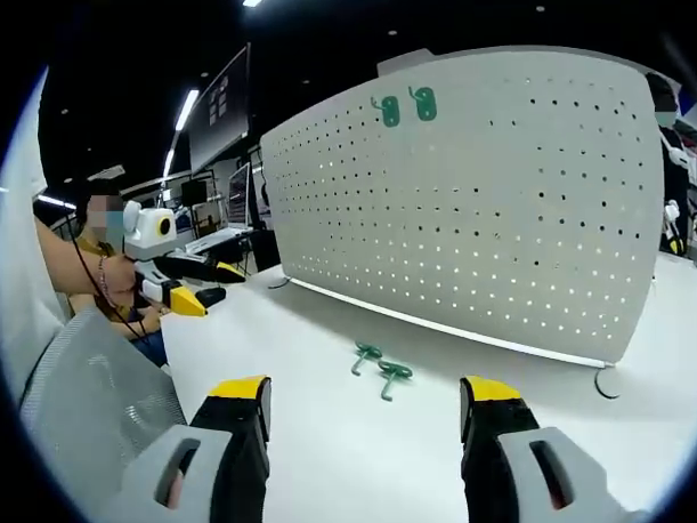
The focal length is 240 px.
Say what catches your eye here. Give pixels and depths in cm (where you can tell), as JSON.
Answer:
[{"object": "white pegboard plate", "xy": [484, 203], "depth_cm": 23.8}, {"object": "person", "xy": [89, 258]}]

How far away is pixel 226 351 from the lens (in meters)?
0.35

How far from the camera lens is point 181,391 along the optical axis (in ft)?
0.84

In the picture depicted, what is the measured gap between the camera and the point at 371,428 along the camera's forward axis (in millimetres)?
201

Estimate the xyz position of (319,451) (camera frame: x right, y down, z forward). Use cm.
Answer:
(-3.0, 18.3, 17.9)

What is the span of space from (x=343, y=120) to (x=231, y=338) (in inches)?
16.40

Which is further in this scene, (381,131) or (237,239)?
(237,239)

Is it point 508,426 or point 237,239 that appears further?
point 237,239

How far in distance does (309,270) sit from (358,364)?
276 mm

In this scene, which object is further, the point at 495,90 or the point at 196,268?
the point at 196,268

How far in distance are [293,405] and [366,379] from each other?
9.5cm

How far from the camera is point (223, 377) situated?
290 mm

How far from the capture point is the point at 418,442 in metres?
0.17

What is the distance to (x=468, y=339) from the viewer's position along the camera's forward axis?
0.990 ft

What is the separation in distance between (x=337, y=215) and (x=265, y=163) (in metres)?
0.26

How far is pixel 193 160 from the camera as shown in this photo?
89.6cm

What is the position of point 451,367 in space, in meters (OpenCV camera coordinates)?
(0.127, 0.132, 0.262)

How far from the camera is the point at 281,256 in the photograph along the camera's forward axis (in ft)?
1.98
